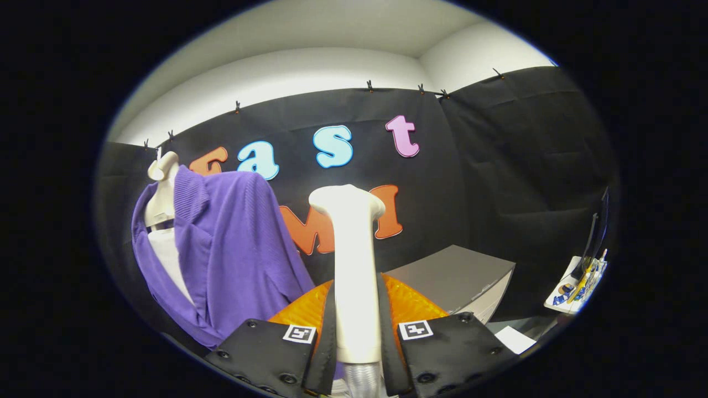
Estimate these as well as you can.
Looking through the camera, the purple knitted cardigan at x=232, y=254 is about 200 mm away.
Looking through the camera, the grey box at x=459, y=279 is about 438 mm away.
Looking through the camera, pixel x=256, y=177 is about 238 mm away.
